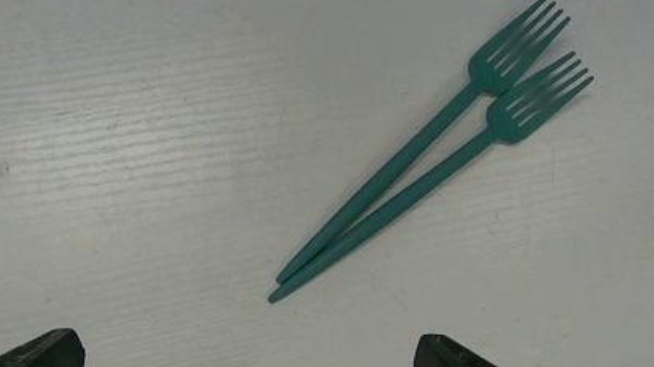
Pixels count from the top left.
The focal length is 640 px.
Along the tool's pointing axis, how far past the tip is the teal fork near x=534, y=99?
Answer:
0.170 metres
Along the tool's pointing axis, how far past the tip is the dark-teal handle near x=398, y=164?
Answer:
0.141 metres
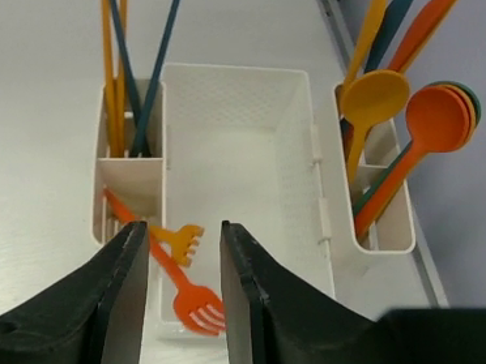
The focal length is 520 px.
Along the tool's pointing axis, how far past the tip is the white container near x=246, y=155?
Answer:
0.241 metres
